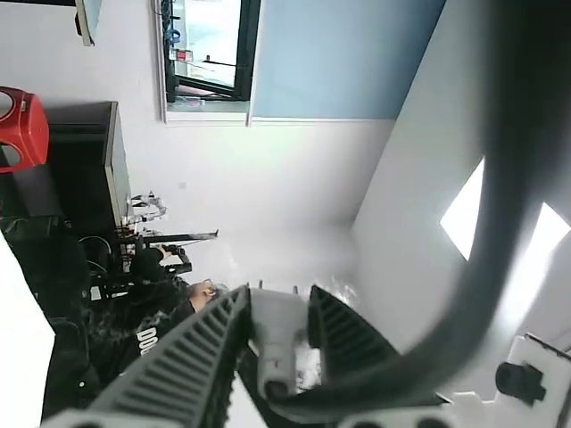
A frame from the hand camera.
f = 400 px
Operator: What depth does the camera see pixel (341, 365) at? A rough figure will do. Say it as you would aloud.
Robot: four inches
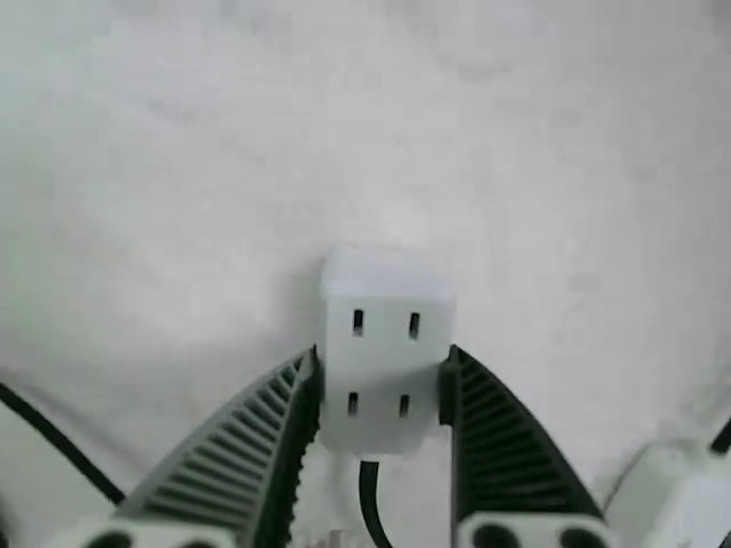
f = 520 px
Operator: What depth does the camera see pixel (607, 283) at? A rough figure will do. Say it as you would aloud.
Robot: five inches
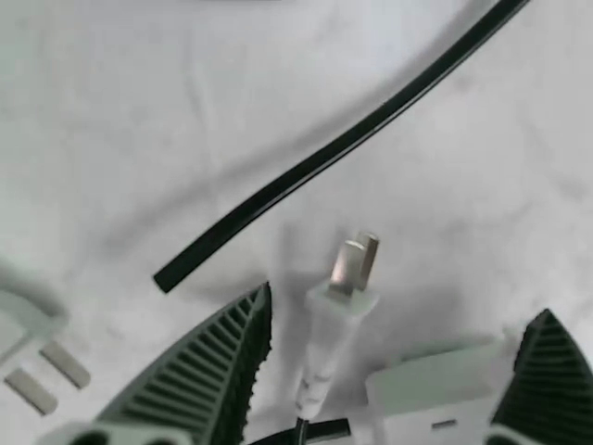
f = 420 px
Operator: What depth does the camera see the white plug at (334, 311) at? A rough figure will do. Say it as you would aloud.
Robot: five inches
